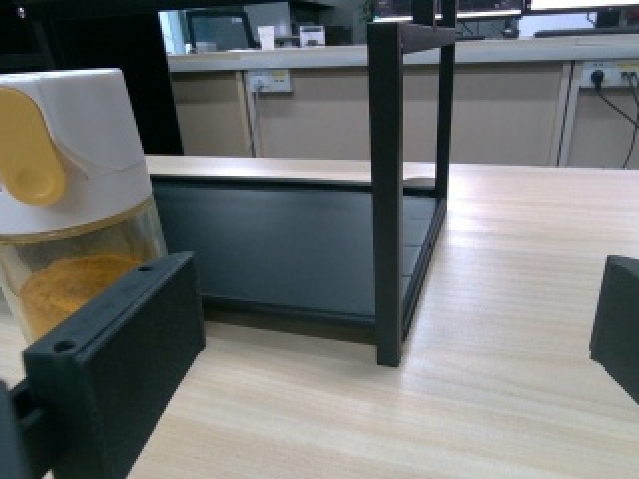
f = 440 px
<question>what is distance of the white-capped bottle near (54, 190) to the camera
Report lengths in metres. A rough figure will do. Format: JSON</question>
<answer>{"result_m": 0.16}</answer>
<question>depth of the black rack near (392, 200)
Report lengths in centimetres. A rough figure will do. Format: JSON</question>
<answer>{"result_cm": 19}</answer>
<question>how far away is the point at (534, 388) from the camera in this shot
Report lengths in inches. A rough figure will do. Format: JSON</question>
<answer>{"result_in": 8}</answer>
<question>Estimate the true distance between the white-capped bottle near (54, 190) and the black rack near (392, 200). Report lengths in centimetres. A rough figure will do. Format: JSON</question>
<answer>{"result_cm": 13}</answer>
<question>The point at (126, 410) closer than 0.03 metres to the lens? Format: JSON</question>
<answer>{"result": false}</answer>
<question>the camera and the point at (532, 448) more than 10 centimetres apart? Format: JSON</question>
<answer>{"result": true}</answer>
